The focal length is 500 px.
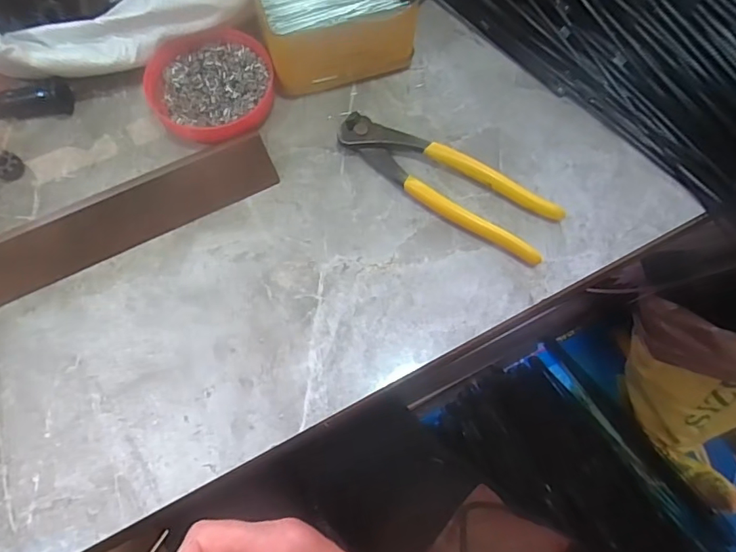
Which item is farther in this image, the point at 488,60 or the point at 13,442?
the point at 488,60

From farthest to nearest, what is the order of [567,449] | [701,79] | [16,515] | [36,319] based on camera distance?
[567,449] → [701,79] → [36,319] → [16,515]

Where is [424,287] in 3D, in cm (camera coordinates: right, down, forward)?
(3.8, 0.8, 33.7)

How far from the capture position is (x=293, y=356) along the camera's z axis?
1.044 feet

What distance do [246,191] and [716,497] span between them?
1171 mm

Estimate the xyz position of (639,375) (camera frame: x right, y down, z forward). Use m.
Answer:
(0.516, 0.190, 0.964)

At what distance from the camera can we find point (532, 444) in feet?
3.386

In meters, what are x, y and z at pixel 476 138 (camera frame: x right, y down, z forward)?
(0.082, -0.104, 0.382)

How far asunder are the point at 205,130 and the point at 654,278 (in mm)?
724

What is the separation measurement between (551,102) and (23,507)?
44.4cm

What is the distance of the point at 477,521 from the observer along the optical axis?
438 millimetres

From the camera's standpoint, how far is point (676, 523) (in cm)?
102.1

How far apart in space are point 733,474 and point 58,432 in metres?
1.304

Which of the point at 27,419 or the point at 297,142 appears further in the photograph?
the point at 297,142

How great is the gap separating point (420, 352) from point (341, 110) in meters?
0.195

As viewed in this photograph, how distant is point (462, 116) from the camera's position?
0.389m

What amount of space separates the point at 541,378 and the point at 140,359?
3.148 feet

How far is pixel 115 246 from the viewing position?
1.113ft

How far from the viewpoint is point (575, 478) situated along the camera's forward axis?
3.305 ft

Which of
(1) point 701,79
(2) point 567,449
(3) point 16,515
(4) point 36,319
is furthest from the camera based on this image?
(2) point 567,449

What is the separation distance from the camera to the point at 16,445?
0.973 feet

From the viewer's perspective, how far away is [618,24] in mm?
378

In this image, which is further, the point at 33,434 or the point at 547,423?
the point at 547,423
